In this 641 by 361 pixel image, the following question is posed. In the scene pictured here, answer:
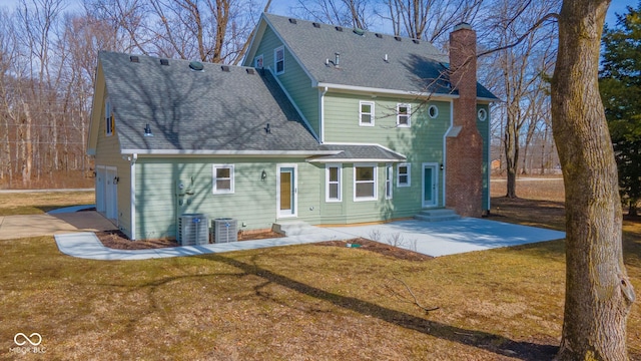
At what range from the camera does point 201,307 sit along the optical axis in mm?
7195

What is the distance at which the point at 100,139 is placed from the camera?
17.7 m

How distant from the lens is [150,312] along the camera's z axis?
22.8 ft

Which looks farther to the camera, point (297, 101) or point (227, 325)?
point (297, 101)

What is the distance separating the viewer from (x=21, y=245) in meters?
12.0

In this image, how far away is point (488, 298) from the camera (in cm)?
798

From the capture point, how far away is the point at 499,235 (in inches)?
574

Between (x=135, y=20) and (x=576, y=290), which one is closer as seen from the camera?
(x=576, y=290)

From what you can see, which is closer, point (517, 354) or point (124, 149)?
point (517, 354)

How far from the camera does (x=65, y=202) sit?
952 inches

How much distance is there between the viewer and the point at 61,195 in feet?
93.8

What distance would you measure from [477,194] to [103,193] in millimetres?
15189

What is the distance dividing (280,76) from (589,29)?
14341 millimetres

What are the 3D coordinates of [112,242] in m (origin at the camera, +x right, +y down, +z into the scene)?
(-5.74, 1.70, 12.50)

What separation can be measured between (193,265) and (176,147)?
14.0ft

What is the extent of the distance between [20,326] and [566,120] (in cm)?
765

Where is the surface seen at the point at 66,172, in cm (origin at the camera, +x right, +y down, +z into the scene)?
(-2483, -73, 4428)

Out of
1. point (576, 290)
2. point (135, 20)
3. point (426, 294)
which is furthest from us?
point (135, 20)

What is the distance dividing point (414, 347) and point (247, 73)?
14.7 metres

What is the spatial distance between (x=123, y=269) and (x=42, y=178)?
35445mm

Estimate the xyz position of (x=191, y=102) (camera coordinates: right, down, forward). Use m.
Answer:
(-4.37, -2.64, 15.38)

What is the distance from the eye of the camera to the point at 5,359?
17.3 feet

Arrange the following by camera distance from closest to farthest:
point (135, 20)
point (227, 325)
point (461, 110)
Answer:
point (227, 325), point (461, 110), point (135, 20)
